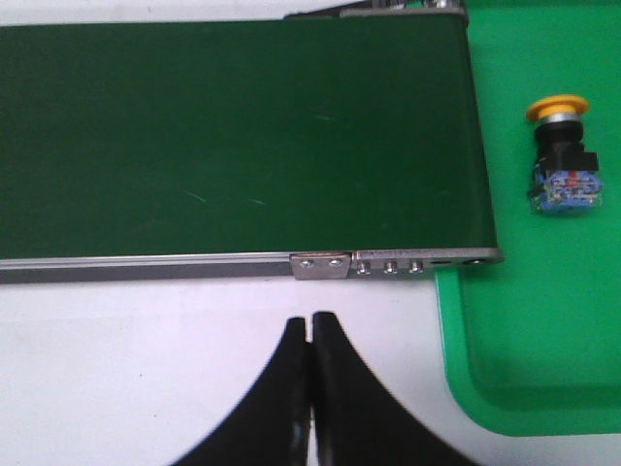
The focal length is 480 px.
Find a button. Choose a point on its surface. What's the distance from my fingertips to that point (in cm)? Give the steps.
Where the fingertips would meet: pixel (319, 352), depth ≈ 11.7 cm
Button: pixel (562, 156), depth ≈ 30.7 cm
Forward = object depth − fingertip depth = 30.7 − 11.7 = 19.0 cm
Right of the fingertips ≈ 15.9 cm
Down from the fingertips ≈ -7.3 cm
Straight-line distance = √(forward² + right² + down²) = √(19.0² + 15.9² + (-7.3)²) = 25.8 cm
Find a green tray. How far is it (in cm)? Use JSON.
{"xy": [529, 369], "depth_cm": 30.2}
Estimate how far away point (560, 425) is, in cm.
26.4
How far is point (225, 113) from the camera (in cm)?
27.8
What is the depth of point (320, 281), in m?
0.320
